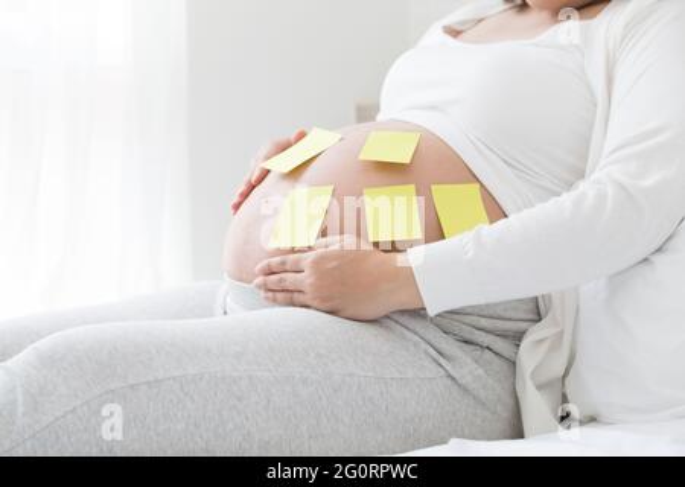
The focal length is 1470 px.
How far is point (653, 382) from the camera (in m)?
1.351
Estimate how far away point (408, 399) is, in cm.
132.4
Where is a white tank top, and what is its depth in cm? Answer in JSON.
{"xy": [501, 110], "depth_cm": 150.4}
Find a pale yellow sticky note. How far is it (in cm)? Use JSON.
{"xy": [303, 151], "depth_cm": 161.4}
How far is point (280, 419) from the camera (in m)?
1.265
